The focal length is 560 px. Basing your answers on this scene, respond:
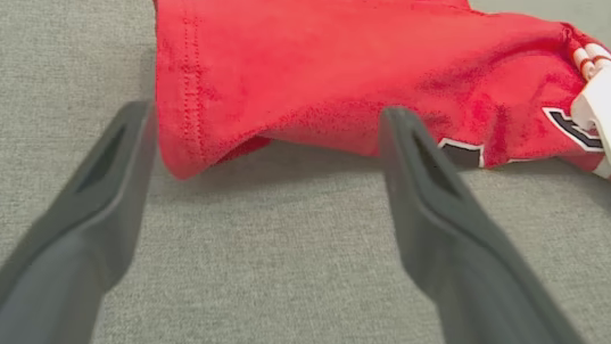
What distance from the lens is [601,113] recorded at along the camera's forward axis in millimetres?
307

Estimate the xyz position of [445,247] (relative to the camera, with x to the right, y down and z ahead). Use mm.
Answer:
(19, 10, 82)

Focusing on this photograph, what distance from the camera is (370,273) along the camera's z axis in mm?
250

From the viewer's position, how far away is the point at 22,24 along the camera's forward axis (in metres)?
0.28

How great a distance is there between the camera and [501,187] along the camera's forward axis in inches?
12.04

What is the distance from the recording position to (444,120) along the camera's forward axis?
280mm

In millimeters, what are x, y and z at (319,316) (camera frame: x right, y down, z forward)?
(5, 57, 232)

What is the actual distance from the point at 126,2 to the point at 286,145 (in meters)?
0.14

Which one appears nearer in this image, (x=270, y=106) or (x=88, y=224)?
(x=88, y=224)

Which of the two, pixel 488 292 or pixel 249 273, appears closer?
pixel 488 292

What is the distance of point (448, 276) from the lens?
8.0 cm

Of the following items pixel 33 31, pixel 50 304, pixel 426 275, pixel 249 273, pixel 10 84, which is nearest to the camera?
pixel 50 304

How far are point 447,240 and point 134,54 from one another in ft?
0.81

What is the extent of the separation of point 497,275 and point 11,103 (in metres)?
0.24

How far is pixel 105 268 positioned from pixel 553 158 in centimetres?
30.5

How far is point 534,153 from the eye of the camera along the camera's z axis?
301 mm

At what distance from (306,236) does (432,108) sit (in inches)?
3.50

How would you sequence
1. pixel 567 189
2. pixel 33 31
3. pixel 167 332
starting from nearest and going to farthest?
pixel 167 332
pixel 33 31
pixel 567 189

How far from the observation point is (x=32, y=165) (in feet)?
0.76

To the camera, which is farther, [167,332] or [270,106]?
[270,106]

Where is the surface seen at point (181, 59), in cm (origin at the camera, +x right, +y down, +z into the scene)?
(-5.2, -4.7, 22.6)

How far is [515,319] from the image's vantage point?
0.07m
